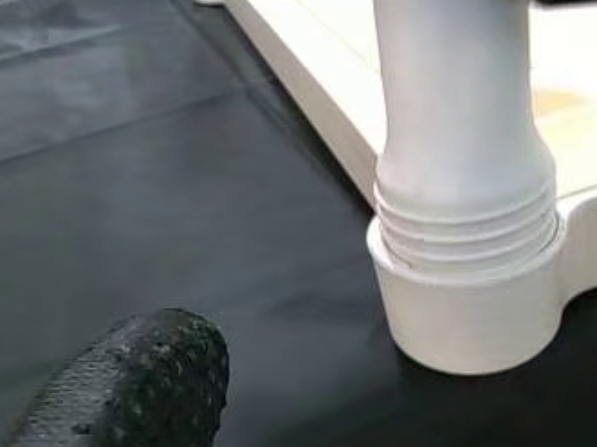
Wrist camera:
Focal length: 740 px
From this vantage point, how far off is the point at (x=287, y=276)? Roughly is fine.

26 cm

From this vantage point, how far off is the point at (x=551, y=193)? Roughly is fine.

17 cm

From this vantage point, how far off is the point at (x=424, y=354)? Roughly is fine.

20 cm

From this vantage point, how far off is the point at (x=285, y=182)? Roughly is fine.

32 cm

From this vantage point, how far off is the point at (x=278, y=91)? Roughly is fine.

42 cm

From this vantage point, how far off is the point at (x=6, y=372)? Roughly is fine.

26 cm

